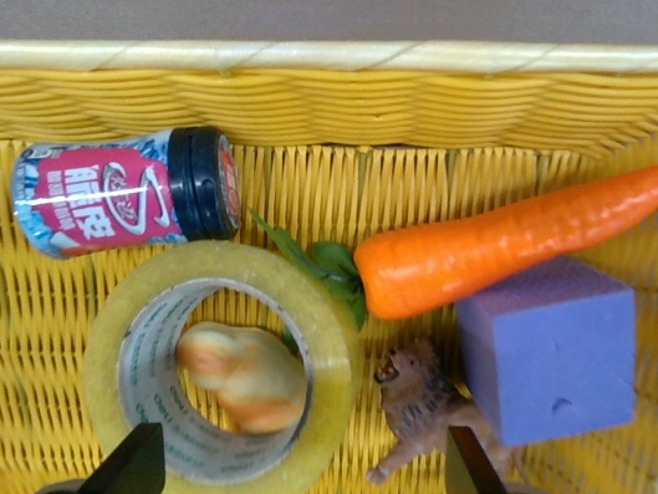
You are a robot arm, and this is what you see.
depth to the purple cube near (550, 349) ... 193 millimeters
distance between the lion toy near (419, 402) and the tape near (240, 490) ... 94 millimeters
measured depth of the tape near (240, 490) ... 189 millimeters
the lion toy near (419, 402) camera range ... 234 millimeters
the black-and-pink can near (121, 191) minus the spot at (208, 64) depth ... 26 millimeters
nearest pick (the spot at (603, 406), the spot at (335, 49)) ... The spot at (335, 49)
